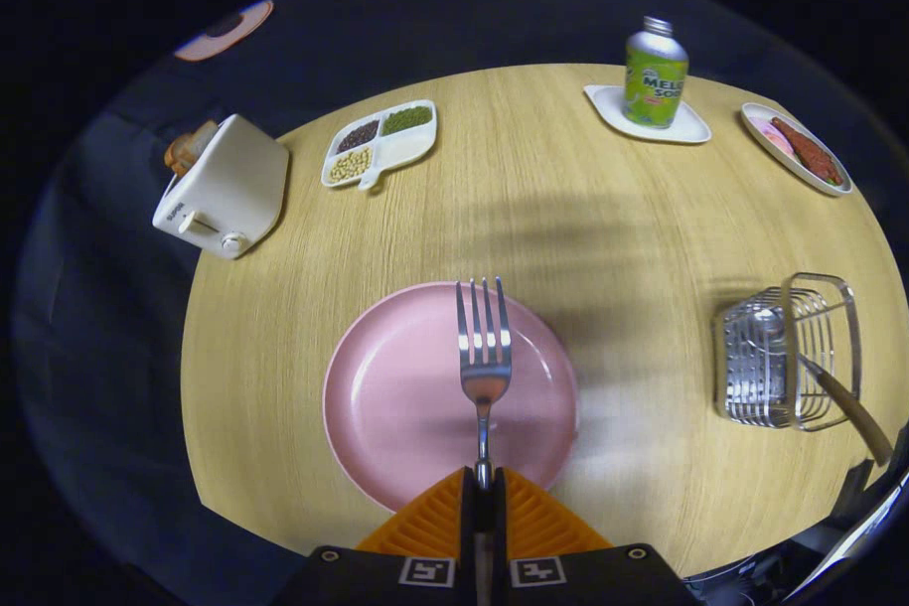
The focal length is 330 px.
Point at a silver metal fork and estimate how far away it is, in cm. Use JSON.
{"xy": [484, 355], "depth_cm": 17.5}
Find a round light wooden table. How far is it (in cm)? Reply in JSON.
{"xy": [537, 199], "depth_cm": 27.2}
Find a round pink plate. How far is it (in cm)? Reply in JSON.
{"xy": [397, 399], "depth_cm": 26.2}
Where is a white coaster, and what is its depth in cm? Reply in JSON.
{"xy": [685, 131], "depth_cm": 24.1}
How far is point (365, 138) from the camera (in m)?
0.327
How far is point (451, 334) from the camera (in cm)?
26.0
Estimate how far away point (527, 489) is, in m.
0.119
